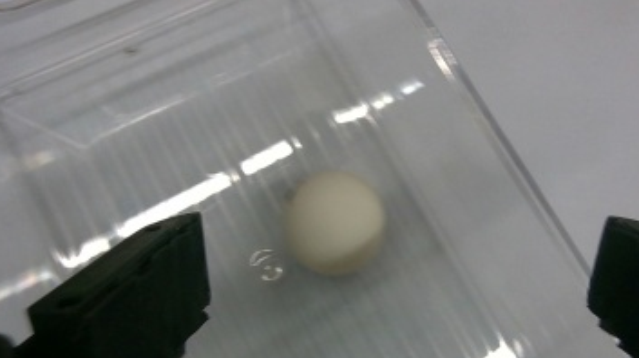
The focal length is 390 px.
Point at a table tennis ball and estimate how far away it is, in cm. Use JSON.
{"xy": [333, 217], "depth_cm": 16.2}
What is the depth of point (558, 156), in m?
0.190
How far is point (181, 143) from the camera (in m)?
0.176
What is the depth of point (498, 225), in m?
0.182
